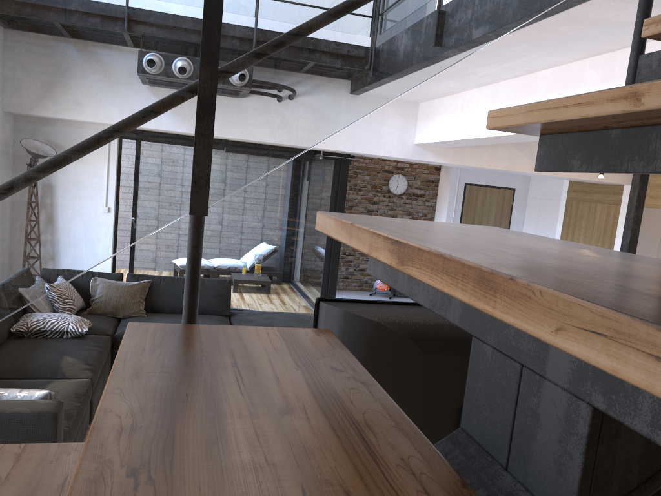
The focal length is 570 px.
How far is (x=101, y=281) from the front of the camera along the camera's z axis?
506 cm

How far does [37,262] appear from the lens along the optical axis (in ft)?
2.78

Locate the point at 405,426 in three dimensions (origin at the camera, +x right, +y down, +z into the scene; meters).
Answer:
(0.07, 0.17, 0.57)

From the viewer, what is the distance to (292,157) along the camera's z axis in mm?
914

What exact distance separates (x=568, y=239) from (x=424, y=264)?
8621 millimetres

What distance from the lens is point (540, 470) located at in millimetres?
447

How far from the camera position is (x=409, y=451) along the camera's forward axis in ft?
1.68

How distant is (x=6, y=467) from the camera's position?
0.76 meters

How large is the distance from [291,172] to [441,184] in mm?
4266

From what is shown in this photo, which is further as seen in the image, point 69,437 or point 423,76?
point 69,437

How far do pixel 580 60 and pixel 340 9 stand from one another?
343 centimetres

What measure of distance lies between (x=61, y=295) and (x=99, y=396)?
3.72 ft

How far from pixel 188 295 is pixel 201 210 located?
0.49ft

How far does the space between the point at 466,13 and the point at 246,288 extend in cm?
630

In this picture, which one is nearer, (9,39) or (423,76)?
(9,39)

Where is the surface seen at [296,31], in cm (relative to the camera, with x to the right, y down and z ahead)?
(-5, -35, 89)

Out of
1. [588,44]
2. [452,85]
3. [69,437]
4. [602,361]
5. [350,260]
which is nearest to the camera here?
[602,361]

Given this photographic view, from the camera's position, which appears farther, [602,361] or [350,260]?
[350,260]

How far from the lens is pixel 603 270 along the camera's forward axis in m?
0.44

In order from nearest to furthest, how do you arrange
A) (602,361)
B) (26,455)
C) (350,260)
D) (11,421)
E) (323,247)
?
(602,361) → (26,455) → (11,421) → (323,247) → (350,260)

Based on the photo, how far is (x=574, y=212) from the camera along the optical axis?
830cm

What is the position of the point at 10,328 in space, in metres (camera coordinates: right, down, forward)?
(-2.30, 0.51, 4.12)

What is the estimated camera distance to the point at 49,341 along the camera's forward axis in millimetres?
4095
